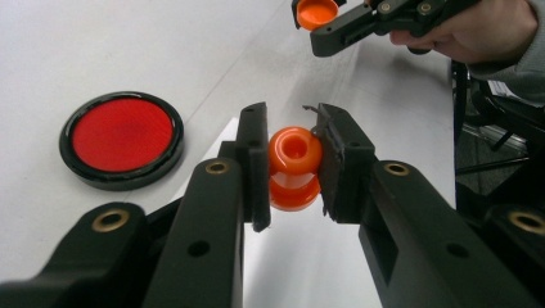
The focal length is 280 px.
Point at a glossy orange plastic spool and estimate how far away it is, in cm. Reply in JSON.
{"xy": [293, 144], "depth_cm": 9.8}
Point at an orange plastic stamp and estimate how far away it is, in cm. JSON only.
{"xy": [309, 18], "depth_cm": 18.0}
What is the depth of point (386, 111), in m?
0.243
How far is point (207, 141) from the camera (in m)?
0.191
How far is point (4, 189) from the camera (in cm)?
15.0
